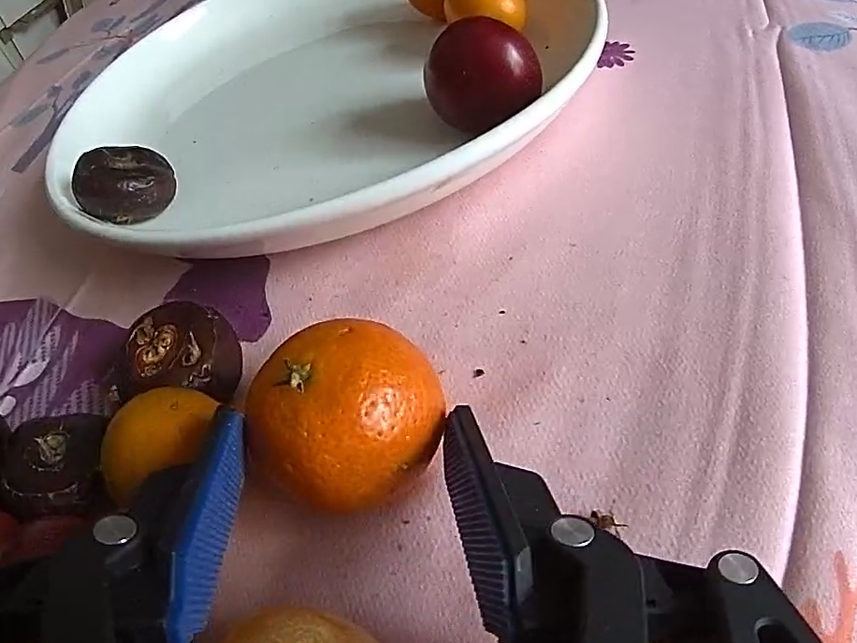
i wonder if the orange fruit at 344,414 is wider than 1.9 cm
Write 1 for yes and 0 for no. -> 1
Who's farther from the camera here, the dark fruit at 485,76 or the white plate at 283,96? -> white plate
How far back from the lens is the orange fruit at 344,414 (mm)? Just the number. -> 106
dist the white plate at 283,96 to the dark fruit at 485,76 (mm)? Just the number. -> 117
